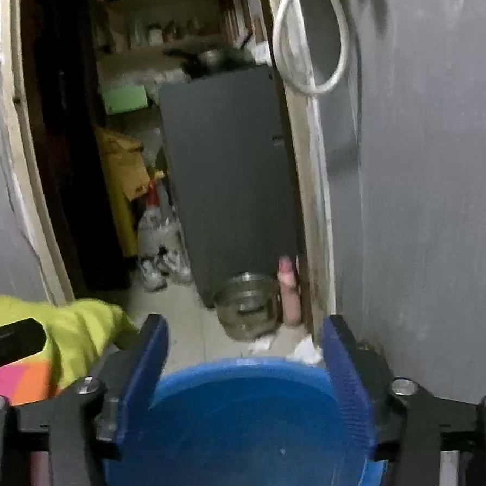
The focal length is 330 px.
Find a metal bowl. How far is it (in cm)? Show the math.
Position in the image: (247, 300)
Endpoints: (245, 273), (249, 340)
Size in the image = sqrt((249 - 245)^2 + (340 - 273)^2) = 67 px
Real size: about 22.9 cm
Distance = focal length * real size / size in the image = 330 * 22.9 / 67 = 112.8 cm
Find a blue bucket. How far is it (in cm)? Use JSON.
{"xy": [229, 429], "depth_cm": 37.7}
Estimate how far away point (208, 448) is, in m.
0.37
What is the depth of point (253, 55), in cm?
127.1
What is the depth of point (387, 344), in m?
0.78
